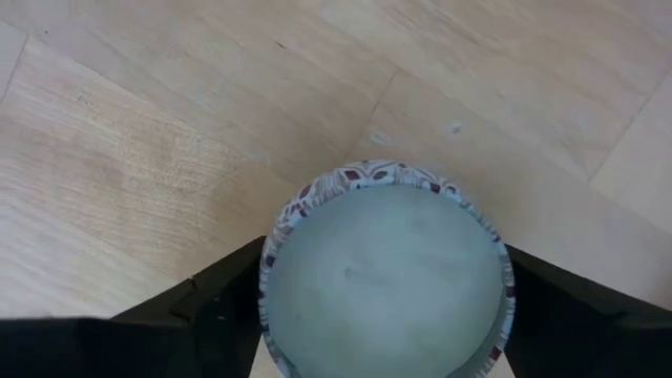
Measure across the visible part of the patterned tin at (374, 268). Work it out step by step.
Actual span ≈ 5.7 cm
Edge pixels: (259, 268), (511, 268)
Span in the image = 511 - 259 = 252 px
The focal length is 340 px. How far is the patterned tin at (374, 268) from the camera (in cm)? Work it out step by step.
Depth = focal length * actual span / span in the image = 340 * 5.7 / 252 = 7.7 cm
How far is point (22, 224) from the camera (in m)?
0.100
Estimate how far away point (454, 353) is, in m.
0.083
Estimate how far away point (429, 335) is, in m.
0.082
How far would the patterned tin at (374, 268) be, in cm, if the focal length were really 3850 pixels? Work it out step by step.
Depth = focal length * actual span / span in the image = 3850 * 5.7 / 252 = 87.1 cm
